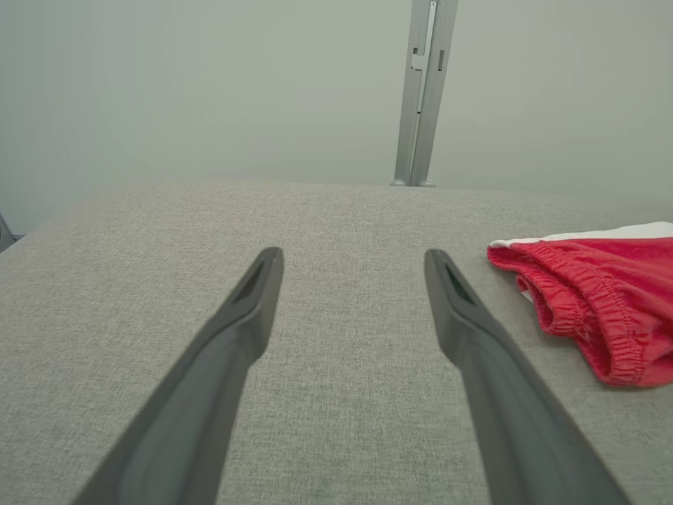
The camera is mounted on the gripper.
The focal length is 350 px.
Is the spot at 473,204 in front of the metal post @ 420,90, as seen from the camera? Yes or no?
Yes.
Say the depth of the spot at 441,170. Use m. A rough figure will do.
Around 0.75 meters.
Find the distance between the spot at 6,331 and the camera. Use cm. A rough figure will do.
Around 24 centimeters.
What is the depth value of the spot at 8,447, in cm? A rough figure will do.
Around 18 centimeters.
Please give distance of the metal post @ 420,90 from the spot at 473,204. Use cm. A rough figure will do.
Around 37 centimeters.
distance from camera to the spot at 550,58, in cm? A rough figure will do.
Around 61 centimeters.
